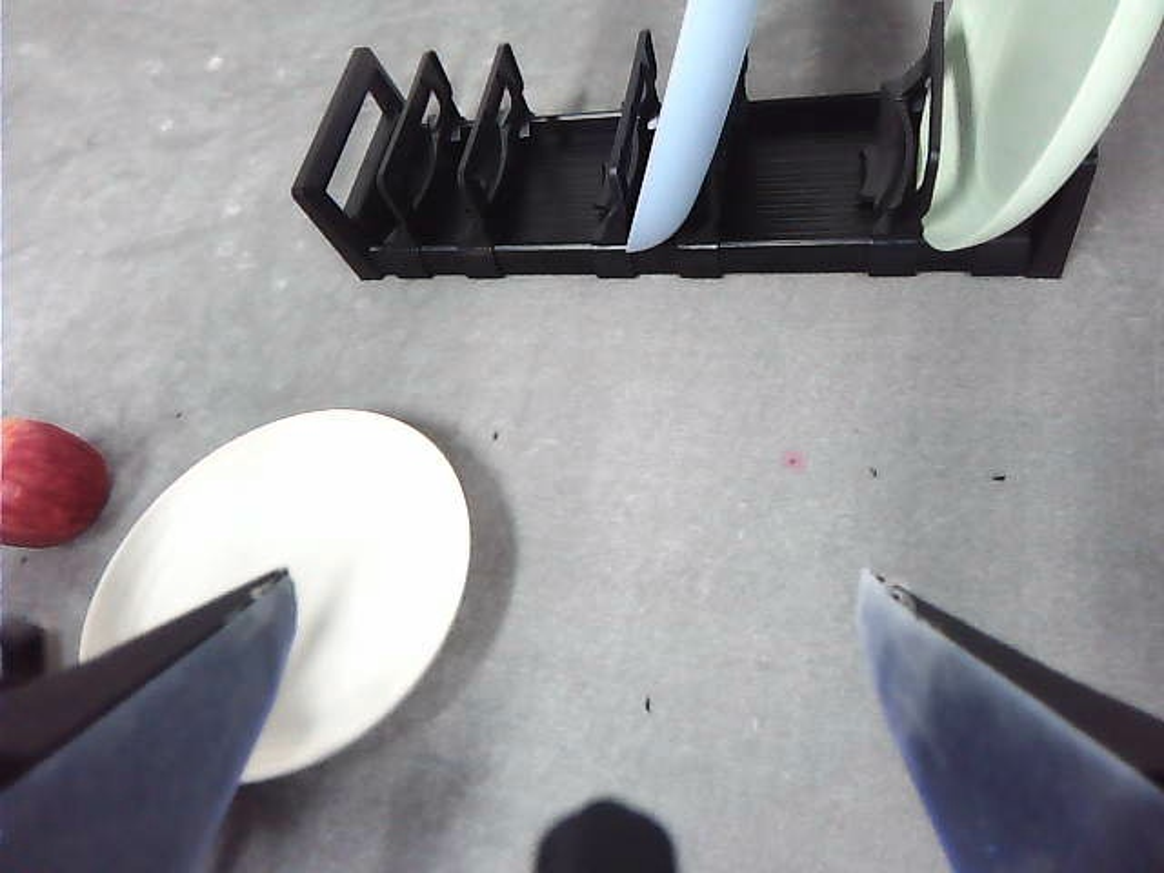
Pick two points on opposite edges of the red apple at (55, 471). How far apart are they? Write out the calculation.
Physical span: about 6.8 cm
Edges: (55, 426), (55, 546)
Span in the image = 546 - 426 = 120 px
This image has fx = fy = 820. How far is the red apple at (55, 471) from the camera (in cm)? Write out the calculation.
Distance = focal length * physical span / span in the image = 820 * 6.8 / 120 = 46.5 cm
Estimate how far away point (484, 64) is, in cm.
58.8
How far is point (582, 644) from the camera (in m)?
0.380
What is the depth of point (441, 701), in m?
0.385
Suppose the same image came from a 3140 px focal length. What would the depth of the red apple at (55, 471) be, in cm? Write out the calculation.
Distance = focal length * physical span / span in the image = 3140 * 6.8 / 120 = 177.9 cm
